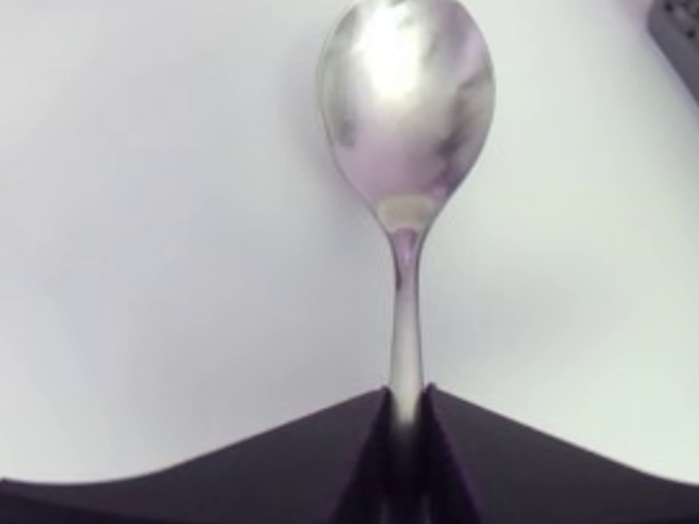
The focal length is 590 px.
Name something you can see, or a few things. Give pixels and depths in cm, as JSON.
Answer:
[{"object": "spoon", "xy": [407, 75], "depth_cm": 12.8}]

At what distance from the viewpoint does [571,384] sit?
14.7 cm

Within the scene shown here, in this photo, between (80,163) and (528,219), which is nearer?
(528,219)

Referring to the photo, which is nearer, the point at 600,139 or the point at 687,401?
the point at 687,401

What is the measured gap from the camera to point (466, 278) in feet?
0.530

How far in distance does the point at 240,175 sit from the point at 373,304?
6.2cm

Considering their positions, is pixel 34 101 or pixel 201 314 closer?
pixel 201 314

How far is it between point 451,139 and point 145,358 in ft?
0.356

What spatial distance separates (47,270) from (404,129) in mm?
134

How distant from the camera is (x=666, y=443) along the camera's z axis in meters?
0.136

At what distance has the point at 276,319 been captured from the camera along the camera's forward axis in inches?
6.50

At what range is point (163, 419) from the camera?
159 mm

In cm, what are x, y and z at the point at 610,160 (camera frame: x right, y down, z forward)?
(8.2, -3.2, 16.9)

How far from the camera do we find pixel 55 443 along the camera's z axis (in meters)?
0.161

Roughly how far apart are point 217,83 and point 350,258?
8.6cm

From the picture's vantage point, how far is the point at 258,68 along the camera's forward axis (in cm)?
20.1

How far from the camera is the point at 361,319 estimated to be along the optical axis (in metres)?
0.162

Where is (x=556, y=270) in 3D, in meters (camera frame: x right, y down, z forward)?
(0.058, 0.003, 0.158)
